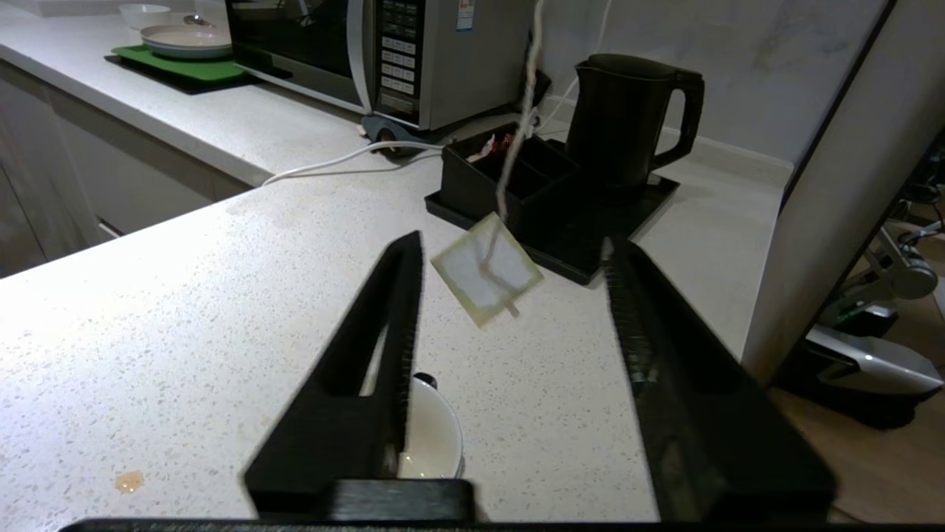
Can I get the width of the kettle, in inches?
7.0 inches

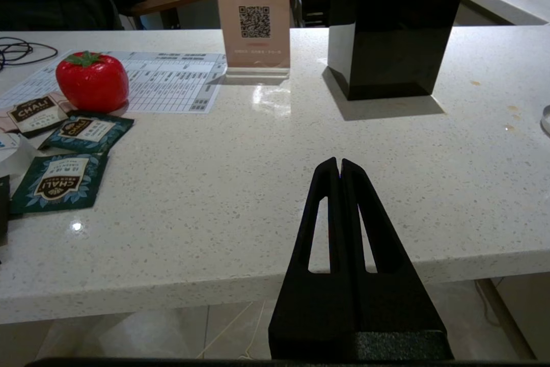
Can I get the width of the tea bag at pixel column 59, row 185, in inches?
3.2 inches

